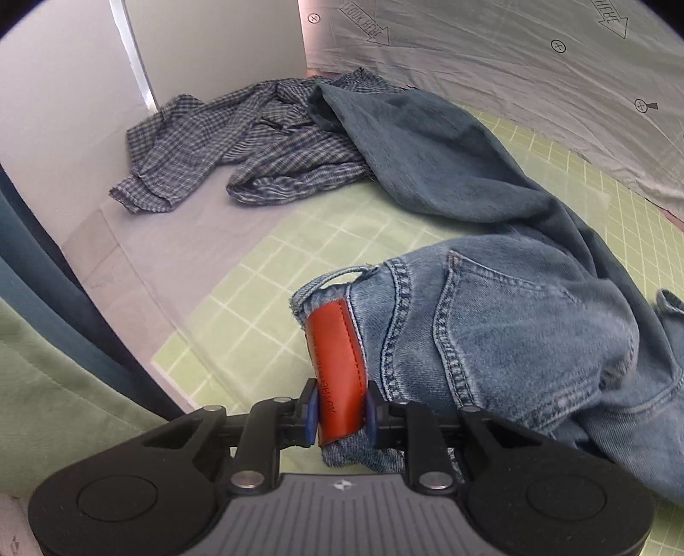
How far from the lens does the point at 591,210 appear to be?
36.1cm

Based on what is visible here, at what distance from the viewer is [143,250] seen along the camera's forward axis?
34.7 cm

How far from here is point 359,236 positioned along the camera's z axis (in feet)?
1.090

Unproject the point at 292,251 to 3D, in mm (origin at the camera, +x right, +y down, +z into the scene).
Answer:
(-50, -65, 326)

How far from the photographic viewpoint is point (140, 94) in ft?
1.204

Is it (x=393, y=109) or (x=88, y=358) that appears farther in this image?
(x=393, y=109)

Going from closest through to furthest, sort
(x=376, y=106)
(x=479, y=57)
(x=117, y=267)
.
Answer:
1. (x=117, y=267)
2. (x=376, y=106)
3. (x=479, y=57)

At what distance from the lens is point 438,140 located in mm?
386

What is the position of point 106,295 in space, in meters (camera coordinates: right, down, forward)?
(-0.289, -0.023, 0.316)

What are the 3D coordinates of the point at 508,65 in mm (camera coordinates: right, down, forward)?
(333, -494, 424)

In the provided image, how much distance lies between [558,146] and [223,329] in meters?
0.665

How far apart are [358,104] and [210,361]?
372mm

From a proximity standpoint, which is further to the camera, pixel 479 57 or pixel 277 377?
pixel 479 57

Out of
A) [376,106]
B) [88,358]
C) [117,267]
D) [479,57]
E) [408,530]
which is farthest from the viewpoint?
[479,57]

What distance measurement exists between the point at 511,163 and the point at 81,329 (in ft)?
1.917

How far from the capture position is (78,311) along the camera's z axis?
30.3 centimetres

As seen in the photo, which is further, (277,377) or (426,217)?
(426,217)

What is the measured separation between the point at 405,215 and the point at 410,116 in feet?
0.572

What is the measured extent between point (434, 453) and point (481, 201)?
327 millimetres

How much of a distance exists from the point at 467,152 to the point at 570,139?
32.5 cm

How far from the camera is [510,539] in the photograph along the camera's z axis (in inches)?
1.54

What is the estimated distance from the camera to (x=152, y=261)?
33.5cm

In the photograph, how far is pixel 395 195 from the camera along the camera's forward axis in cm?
34.7
